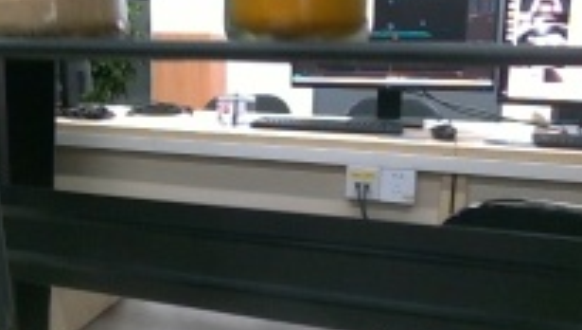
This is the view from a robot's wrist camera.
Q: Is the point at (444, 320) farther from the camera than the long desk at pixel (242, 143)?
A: No.
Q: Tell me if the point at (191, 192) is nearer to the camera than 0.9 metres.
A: No.
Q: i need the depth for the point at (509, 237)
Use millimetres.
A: 298 millimetres.
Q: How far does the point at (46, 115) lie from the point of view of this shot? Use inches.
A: 57.4 inches.
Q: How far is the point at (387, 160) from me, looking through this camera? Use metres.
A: 1.556 metres.
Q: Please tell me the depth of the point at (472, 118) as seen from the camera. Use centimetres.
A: 196.3 centimetres.
